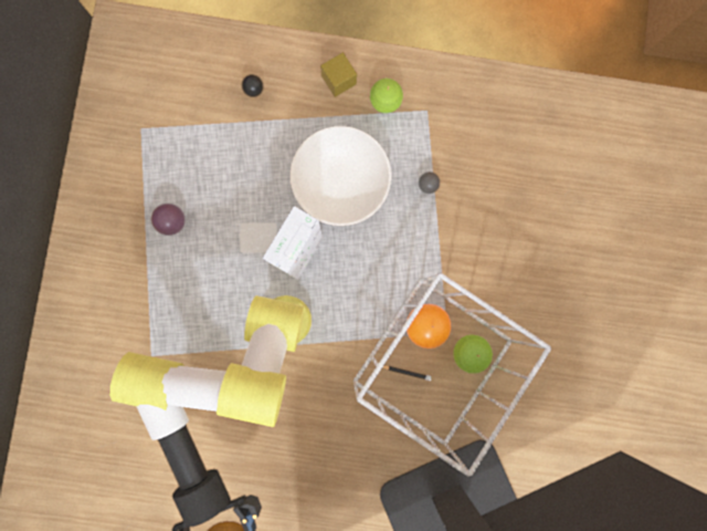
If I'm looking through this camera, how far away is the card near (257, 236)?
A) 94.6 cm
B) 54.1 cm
A
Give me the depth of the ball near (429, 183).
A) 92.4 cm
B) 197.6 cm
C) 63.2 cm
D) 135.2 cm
A
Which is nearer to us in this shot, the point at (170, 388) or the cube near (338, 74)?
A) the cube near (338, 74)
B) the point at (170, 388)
B
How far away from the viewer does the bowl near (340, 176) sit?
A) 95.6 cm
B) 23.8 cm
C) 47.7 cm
A
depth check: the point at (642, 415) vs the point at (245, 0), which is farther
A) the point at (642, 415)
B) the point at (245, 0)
B
